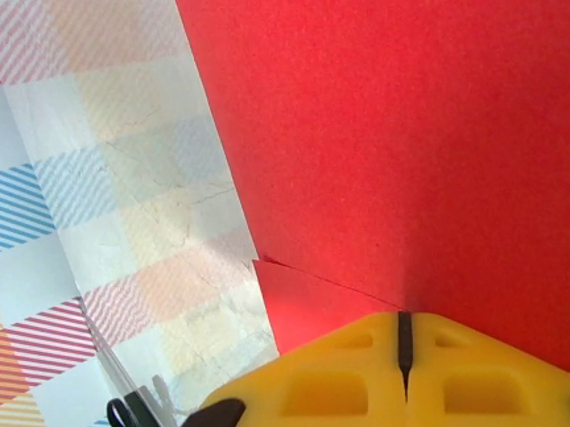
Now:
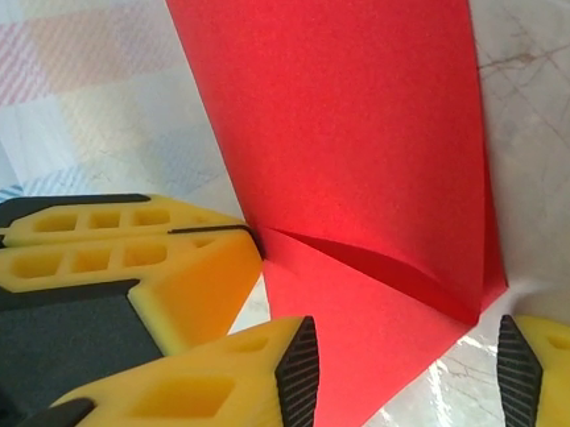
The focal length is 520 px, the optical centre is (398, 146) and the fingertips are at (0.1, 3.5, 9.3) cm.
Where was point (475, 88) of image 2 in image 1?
out of view
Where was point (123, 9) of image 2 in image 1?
out of view
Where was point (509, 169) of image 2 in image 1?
out of view
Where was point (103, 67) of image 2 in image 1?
[110, 50]
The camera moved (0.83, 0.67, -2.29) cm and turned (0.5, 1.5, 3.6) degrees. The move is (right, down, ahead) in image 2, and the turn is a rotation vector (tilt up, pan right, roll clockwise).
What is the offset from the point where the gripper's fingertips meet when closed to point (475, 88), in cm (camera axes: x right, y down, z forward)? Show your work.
In image 1: out of view, so can't triangulate
Estimated depth ≈ 7.9 cm
Right of the camera = (x − centre x) × depth ÷ focal length = (475 − 398) × 7.9 ÷ 520 = 1.2 cm
Down from the camera = (y − centre y) × depth ÷ focal length = (88 − 146) × 7.9 ÷ 520 = -0.9 cm
Offset = (right, down, depth) − fingertips = (1.2, -0.9, 7.9) − (0.1, 3.5, 9.3) = (1.1, -4.4, -1.4) cm
Between the fingers? no
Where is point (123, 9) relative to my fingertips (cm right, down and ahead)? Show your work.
In image 1: out of view, so can't triangulate
Estimated depth ≈ 16.9 cm
Right of the camera = (x − centre x) × depth ÷ focal length = (123 − 398) × 16.9 ÷ 520 = -8.9 cm
Down from the camera = (y − centre y) × depth ÷ focal length = (9 − 146) × 16.9 ÷ 520 = -4.5 cm
Offset = (right, down, depth) − fingertips = (-8.9, -4.5, 16.9) − (0.1, 3.5, 9.3) = (-9.0, -8.0, 7.6) cm
Between the fingers? no
